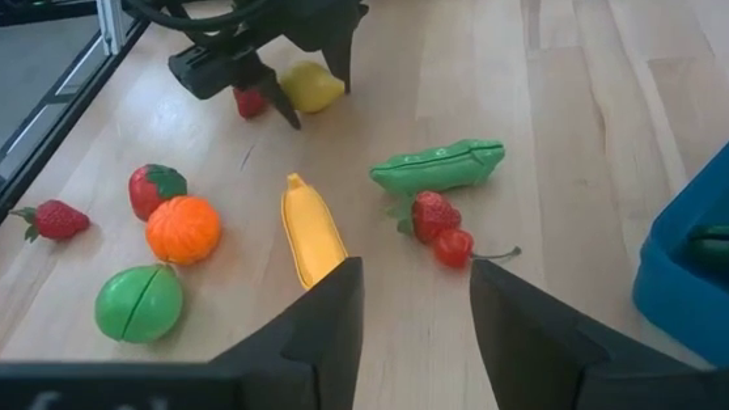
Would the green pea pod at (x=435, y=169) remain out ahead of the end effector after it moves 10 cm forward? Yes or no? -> yes
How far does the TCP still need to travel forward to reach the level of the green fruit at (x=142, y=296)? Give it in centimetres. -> 13.1 cm
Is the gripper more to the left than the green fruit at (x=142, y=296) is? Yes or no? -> no
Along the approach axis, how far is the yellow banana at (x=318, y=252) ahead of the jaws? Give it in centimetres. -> 14.7 cm
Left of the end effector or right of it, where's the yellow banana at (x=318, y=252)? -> left
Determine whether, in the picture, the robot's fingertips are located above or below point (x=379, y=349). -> above
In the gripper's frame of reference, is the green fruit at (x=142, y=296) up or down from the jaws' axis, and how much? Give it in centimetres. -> down by 8.0 cm
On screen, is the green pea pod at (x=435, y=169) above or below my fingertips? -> above
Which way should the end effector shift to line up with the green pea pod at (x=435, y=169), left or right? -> right
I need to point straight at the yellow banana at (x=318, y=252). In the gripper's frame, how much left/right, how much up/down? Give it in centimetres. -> left by 4.6 cm; down by 5.7 cm
